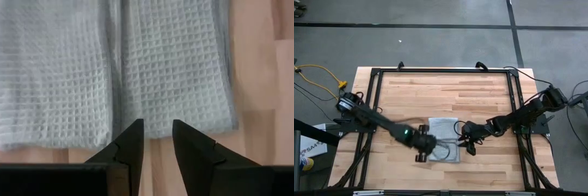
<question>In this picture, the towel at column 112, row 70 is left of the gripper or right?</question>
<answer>left</answer>
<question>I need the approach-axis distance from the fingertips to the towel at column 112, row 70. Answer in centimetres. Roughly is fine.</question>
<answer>approximately 8 cm</answer>
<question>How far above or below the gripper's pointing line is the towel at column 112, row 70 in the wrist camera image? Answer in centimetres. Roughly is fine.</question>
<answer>up by 2 cm</answer>
